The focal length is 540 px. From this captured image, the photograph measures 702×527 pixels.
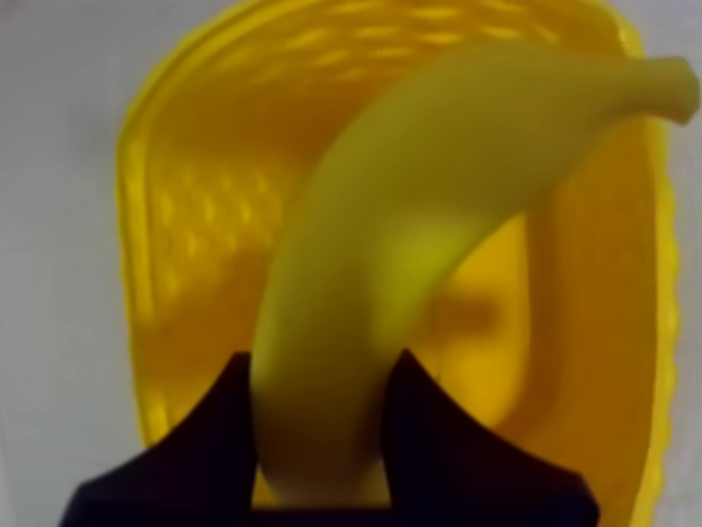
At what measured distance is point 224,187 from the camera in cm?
24.0

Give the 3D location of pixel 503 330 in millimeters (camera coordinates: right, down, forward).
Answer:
(75, 32, 257)

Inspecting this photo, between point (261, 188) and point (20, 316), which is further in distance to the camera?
point (20, 316)

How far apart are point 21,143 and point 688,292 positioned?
1.497 feet

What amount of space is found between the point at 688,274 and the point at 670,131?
0.234 ft

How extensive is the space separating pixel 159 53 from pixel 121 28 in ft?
0.149

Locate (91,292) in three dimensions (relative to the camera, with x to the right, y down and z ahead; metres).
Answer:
(-0.176, 0.019, 0.339)

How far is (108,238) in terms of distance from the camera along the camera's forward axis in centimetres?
33.1

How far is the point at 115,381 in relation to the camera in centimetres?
33.5

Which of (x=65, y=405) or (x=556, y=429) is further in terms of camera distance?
(x=65, y=405)

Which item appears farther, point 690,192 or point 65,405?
point 65,405

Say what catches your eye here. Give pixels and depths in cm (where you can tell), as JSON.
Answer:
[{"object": "yellow basket", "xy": [180, 281], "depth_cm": 22.3}, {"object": "banana", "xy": [402, 252]}]

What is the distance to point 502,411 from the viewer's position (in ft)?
0.847

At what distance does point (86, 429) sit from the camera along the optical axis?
1.137 ft

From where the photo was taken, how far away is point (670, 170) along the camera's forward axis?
0.765 ft

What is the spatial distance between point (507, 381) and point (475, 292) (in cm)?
4.8

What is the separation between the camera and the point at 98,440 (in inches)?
13.52

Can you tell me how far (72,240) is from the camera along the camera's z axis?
0.343 metres
